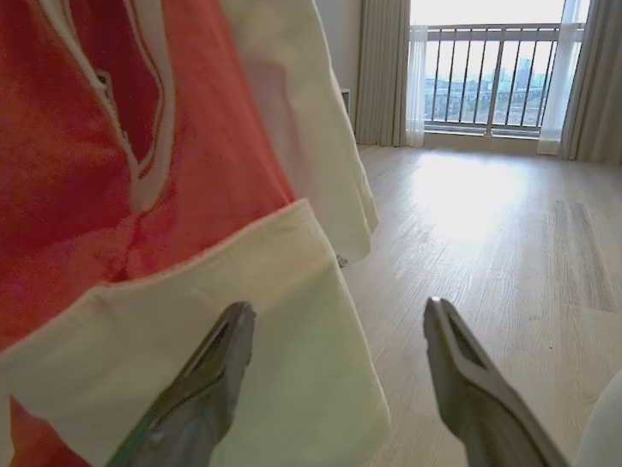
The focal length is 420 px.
- Checking: how far is pixel (389, 91) from pixel (606, 90)? (Unit: m)
- 1.58m
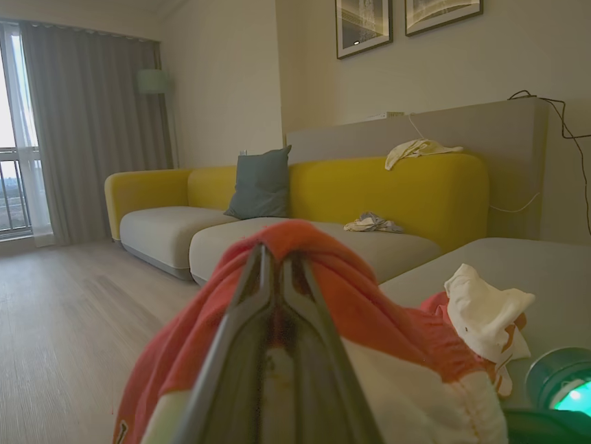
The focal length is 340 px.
- Checking: how far is pixel (79, 119) from pixel (479, 211)? (Unit: m)
- 3.35m
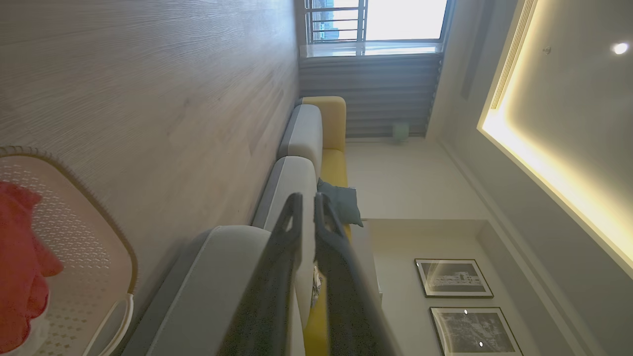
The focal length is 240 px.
- Checking: how far is pixel (365, 187) from pixel (490, 135)? (Unit: m)
- 1.54m
